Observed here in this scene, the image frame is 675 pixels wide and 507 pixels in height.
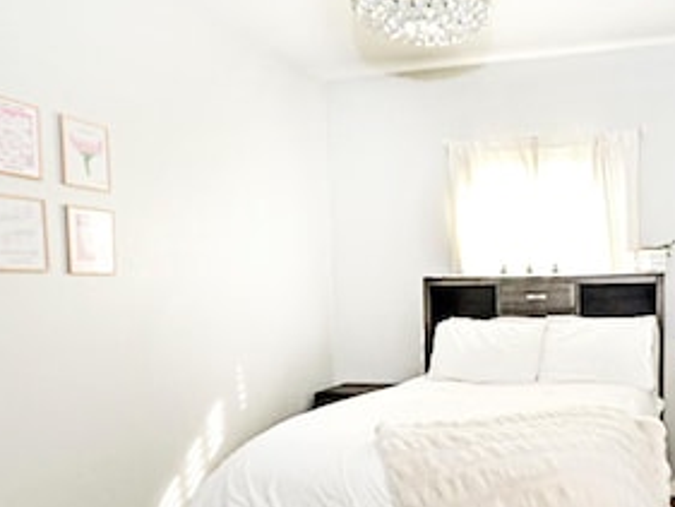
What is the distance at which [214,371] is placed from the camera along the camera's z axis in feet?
11.3

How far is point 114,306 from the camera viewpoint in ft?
9.63

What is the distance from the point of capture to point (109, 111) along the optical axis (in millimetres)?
3005

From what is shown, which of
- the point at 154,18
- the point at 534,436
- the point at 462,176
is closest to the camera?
the point at 534,436

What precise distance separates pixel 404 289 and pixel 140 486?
2.03m

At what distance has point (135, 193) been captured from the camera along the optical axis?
10.2ft

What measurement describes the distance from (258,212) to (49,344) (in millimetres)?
1480

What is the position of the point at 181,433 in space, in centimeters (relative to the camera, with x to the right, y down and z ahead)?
(-72, 91, 318)

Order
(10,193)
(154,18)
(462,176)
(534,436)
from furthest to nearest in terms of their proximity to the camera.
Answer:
(462,176) → (154,18) → (10,193) → (534,436)

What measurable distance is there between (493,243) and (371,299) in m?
0.99

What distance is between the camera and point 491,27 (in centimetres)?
352

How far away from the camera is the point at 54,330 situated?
2.68 m

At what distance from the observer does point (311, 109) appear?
174 inches

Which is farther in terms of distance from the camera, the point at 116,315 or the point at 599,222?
the point at 599,222

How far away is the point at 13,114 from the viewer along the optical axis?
2.63m

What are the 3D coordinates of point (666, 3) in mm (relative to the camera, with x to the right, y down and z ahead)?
(1740, -1326, 3003)

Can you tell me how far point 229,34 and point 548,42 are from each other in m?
1.82

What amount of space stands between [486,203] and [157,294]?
78.9 inches

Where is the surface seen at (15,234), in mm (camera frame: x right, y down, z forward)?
(-1093, -39, 2596)

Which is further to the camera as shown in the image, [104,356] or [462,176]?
[462,176]

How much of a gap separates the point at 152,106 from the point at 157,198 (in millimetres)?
419

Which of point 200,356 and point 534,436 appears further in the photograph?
point 200,356

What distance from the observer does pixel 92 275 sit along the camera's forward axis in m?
2.85
